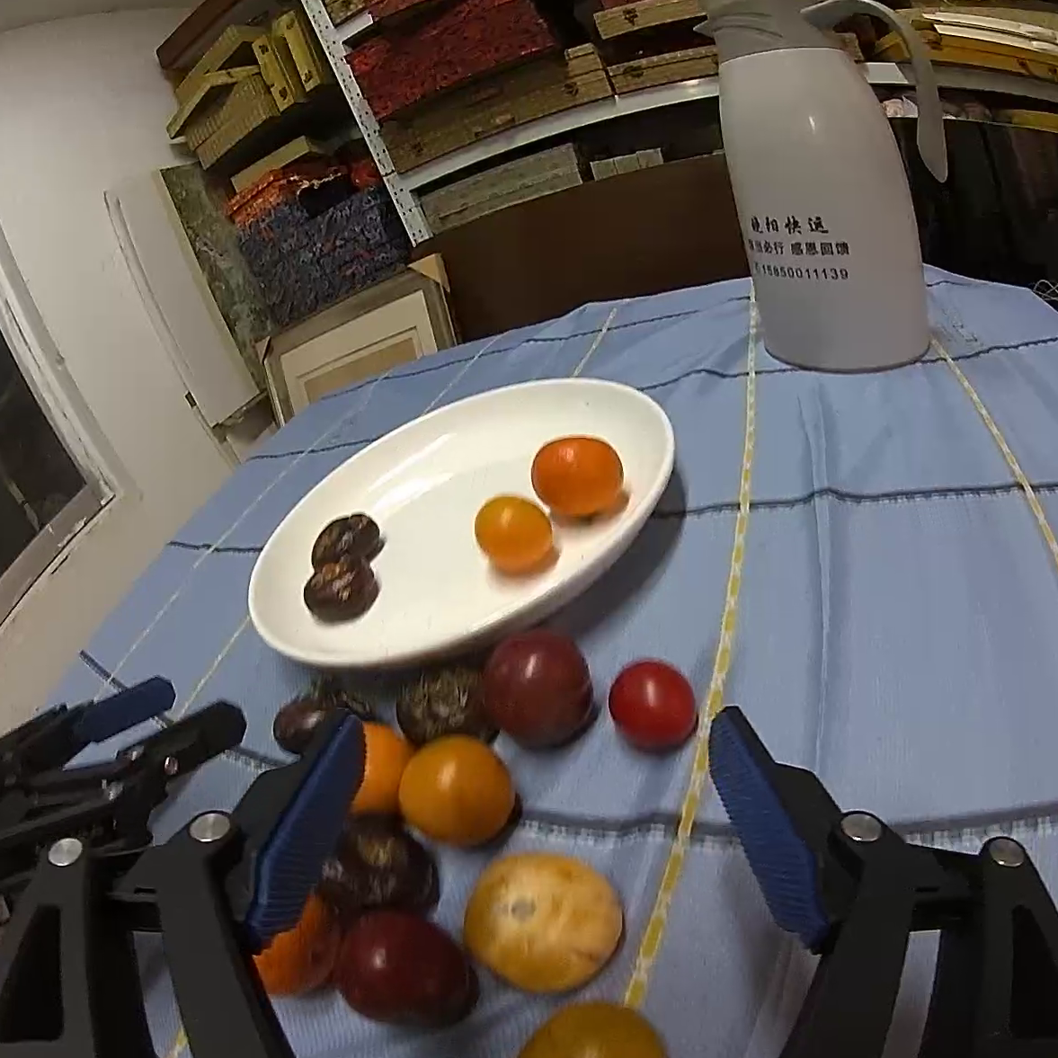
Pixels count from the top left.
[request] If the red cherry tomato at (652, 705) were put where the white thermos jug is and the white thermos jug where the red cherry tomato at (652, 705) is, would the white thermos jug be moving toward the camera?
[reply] yes
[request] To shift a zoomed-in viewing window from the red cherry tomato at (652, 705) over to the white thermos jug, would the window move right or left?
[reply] right
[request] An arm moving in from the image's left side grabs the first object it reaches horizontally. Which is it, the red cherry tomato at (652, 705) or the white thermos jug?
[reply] the red cherry tomato
